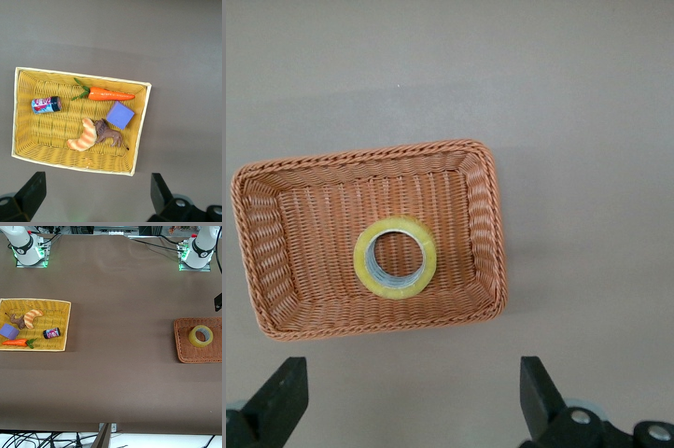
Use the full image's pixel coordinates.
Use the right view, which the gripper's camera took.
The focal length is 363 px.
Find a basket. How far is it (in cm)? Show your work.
Position in the image: (371, 156)
Edges: (242, 255), (501, 227)
Span in the image = sqrt((501 - 242)**2 + (255 - 227)**2) = 261 px
Physical span ~ 34.2 cm
Distance from the camera = focal length * physical span / span in the image = 363 * 34.2 / 261 = 47.6 cm
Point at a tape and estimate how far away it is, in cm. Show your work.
Position in the image: (360, 261)
Edges: (353, 261), (436, 254)
Span in the image = sqrt((436 - 353)**2 + (261 - 254)**2) = 83 px
Physical span ~ 11.0 cm
Distance from the camera = focal length * physical span / span in the image = 363 * 11.0 / 83 = 48.1 cm
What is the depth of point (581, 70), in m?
0.502
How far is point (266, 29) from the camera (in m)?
0.491
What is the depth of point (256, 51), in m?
0.495
